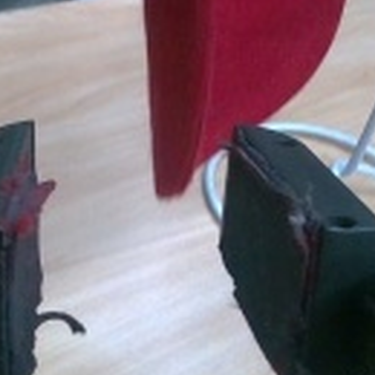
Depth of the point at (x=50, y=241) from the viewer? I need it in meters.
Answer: 0.324 m
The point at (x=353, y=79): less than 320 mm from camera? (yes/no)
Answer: no
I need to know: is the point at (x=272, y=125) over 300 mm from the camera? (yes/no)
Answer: yes
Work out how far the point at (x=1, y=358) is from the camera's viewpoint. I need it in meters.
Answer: 0.078 m
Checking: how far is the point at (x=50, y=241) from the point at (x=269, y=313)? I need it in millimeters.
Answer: 245 mm
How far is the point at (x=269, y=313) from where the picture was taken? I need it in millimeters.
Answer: 94 mm
